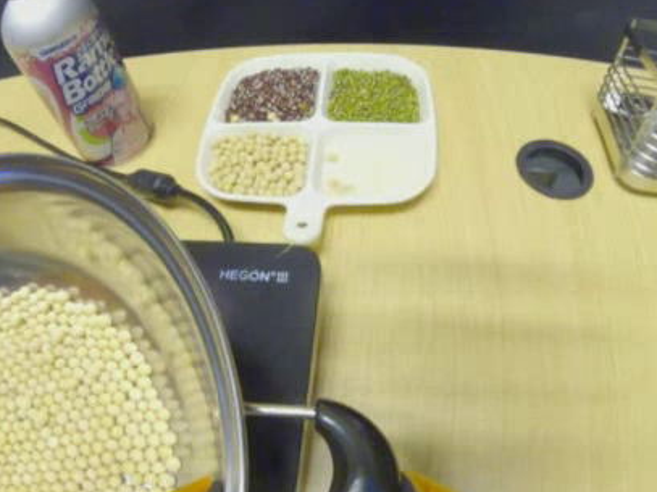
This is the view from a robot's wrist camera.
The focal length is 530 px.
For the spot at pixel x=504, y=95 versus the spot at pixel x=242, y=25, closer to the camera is the spot at pixel x=504, y=95.
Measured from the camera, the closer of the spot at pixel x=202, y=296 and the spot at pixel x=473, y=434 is the spot at pixel x=202, y=296.
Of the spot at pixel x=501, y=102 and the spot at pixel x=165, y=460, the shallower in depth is the spot at pixel x=165, y=460.
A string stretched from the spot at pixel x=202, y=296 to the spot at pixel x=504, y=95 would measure 13in.
